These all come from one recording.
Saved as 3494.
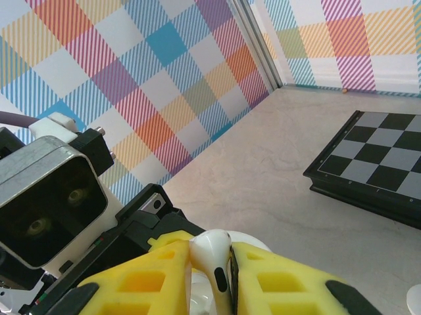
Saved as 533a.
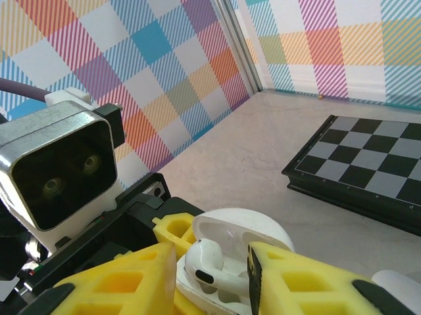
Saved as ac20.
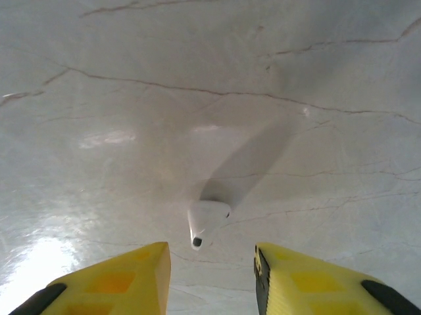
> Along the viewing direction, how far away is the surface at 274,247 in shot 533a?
3.3 in
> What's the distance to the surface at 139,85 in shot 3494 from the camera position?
27.8 in
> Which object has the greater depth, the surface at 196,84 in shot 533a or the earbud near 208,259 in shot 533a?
the surface at 196,84 in shot 533a
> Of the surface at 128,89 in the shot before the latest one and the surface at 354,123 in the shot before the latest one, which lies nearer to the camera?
the surface at 354,123 in the shot before the latest one
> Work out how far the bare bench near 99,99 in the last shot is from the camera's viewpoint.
3.1 in
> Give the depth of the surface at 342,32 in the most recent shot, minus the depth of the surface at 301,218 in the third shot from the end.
-14.5 in
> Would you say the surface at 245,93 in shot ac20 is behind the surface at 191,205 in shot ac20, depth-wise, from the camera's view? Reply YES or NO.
NO
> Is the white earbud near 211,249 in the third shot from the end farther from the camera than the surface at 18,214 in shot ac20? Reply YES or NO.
NO
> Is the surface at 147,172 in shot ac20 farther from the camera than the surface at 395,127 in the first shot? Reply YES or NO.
NO
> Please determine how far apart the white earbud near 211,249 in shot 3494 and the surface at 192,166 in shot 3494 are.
26.1 in
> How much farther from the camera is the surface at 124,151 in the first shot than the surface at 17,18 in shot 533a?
7.3 in
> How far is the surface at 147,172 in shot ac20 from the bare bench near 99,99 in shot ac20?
1.2 in
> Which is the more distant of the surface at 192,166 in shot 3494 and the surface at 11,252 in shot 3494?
the surface at 192,166 in shot 3494
